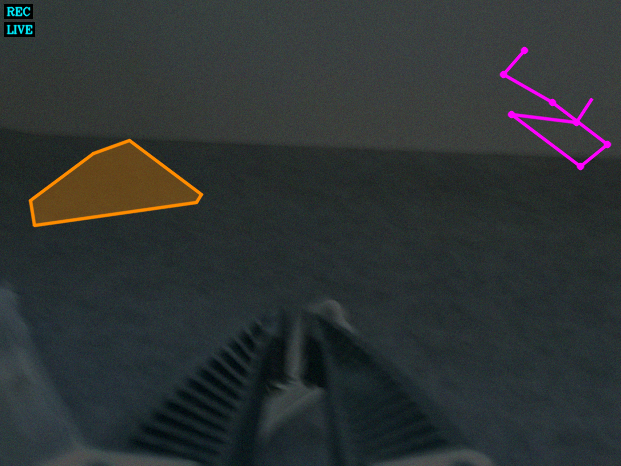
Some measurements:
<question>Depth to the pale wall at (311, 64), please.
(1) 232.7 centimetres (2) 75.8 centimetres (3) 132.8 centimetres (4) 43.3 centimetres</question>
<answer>(4) 43.3 centimetres</answer>
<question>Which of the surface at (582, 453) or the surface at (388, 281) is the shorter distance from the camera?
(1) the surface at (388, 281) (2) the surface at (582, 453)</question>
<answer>(2) the surface at (582, 453)</answer>
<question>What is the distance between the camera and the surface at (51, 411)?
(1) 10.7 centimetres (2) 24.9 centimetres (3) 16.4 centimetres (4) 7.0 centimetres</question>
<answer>(2) 24.9 centimetres</answer>
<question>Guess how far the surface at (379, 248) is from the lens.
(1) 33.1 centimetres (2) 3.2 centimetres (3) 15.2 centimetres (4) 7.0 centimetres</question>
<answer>(1) 33.1 centimetres</answer>
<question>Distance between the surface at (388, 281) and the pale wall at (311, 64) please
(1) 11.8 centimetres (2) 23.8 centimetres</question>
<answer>(2) 23.8 centimetres</answer>
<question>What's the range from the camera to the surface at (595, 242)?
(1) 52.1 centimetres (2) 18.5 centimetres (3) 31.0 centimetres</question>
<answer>(3) 31.0 centimetres</answer>
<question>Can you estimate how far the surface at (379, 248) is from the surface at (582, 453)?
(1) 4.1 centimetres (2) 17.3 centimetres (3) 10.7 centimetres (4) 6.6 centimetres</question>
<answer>(2) 17.3 centimetres</answer>
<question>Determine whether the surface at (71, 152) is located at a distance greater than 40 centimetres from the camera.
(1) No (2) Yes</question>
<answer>(2) Yes</answer>
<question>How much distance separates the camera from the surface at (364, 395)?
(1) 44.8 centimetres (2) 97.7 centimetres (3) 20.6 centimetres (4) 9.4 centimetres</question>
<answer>(4) 9.4 centimetres</answer>
